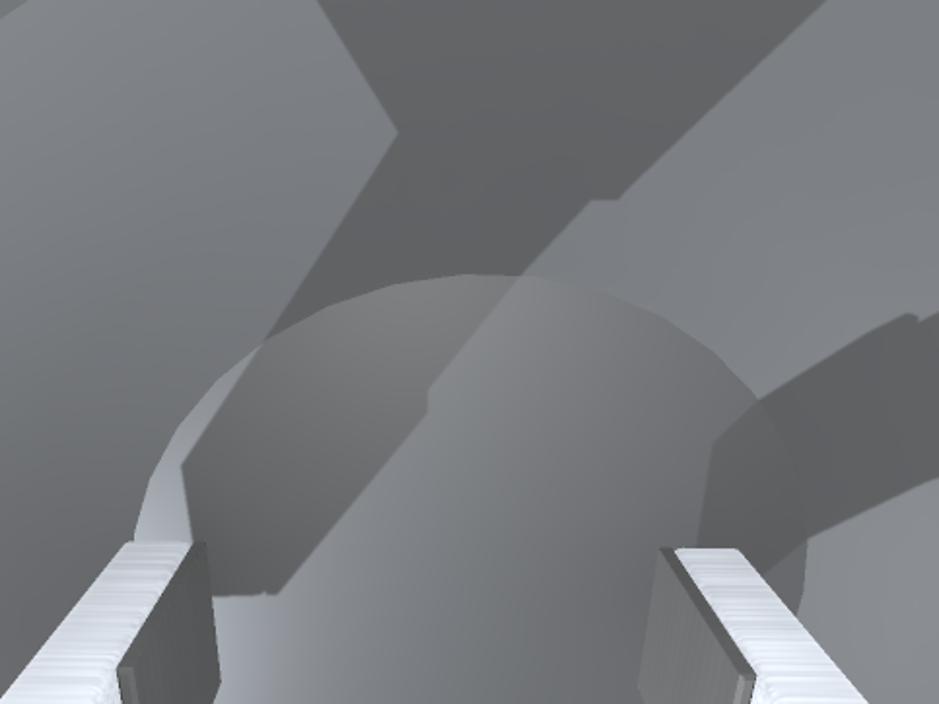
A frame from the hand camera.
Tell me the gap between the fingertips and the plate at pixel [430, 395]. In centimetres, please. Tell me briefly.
3.1 cm in a straight line.
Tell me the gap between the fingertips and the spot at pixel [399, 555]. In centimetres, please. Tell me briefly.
1.1 cm in a straight line.
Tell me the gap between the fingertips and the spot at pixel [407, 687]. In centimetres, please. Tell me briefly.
2.3 cm in a straight line.
